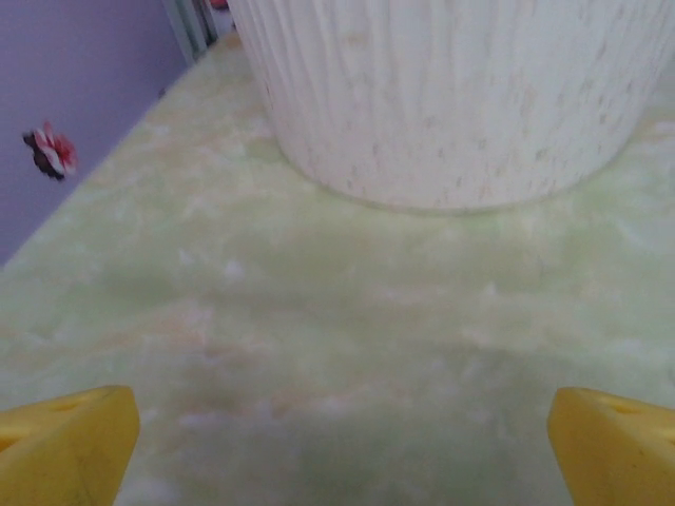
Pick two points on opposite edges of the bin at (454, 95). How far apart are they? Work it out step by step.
Actual size ≈ 18.2 cm
Edge pixels: (264, 104), (645, 104)
Size in pixels = 645 - 264 = 381 px
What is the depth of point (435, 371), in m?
0.148
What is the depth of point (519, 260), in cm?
17.7
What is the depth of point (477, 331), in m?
0.157
